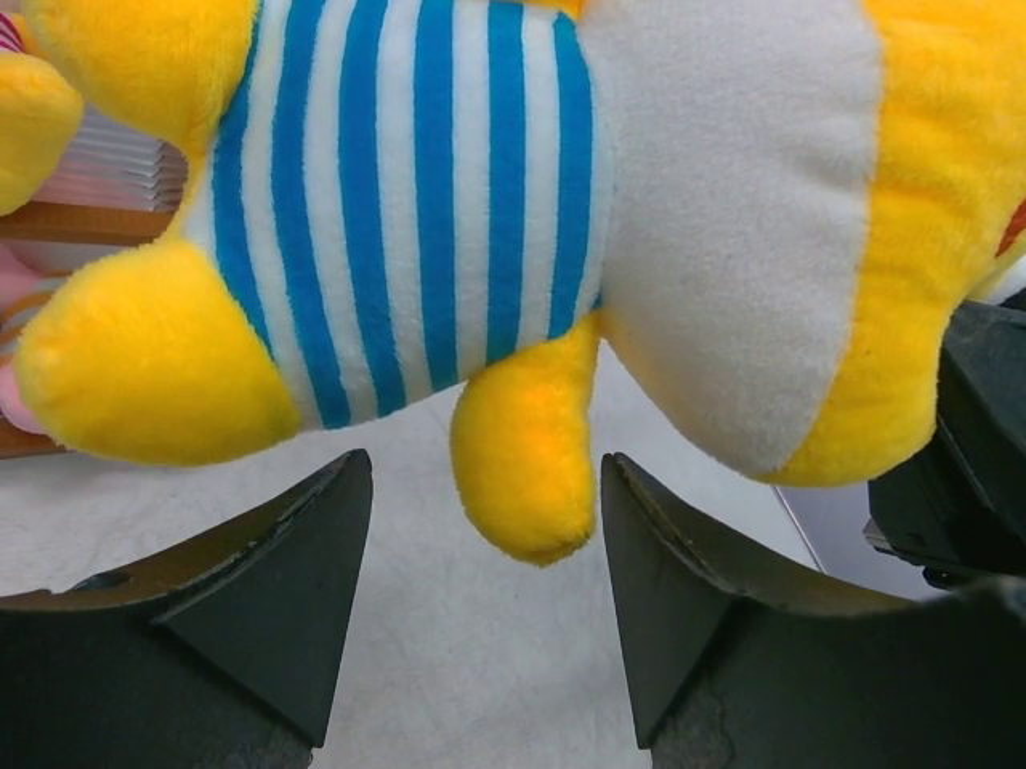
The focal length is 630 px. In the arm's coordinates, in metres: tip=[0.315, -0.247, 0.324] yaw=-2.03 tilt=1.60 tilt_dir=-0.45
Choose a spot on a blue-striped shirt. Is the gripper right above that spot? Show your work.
Blue-striped shirt: pixel (401, 212)
Going straight down, the gripper lands at: (488, 464)
Error right in the image: about -0.043 m
Error up in the image: about 0.002 m
Image right, in the arm's axes = (cos(yaw), sin(yaw)) = (cos(-2.03), sin(-2.03)) = (-0.443, -0.896)
Image up, in the arm's axes = (-sin(yaw), cos(yaw)) = (0.896, -0.443)
Move = error right * image right + error up * image up = -0.043 * (-0.443, -0.896) + 0.002 * (0.896, -0.443) = (0.021, 0.038) m
Target = tip + move = (0.315, -0.247) + (0.021, 0.038) = (0.336, -0.209) m
Length of the move = sqrt(0.021^2 + 0.038^2) = 0.043 m
Lined up (within 0.02 m)? 0.043 >= 0.02, so no
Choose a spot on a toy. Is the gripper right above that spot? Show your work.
Toy: pixel (446, 193)
Going straight down, the gripper lands at: (488, 464)
Error right in the image: about -0.038 m
Error up in the image: about 0.005 m
Image right, in the arm's axes = (cos(yaw), sin(yaw)) = (cos(-2.03), sin(-2.03)) = (-0.443, -0.896)
Image up, in the arm's axes = (-sin(yaw), cos(yaw)) = (0.896, -0.443)
Move = error right * image right + error up * image up = -0.038 * (-0.443, -0.896) + 0.005 * (0.896, -0.443) = (0.021, 0.032) m
Target = tip + move = (0.315, -0.247) + (0.021, 0.032) = (0.336, -0.215) m
Length of the move = sqrt(0.021^2 + 0.032^2) = 0.038 m
Lined up (within 0.02 m)? 0.038 >= 0.02, so no
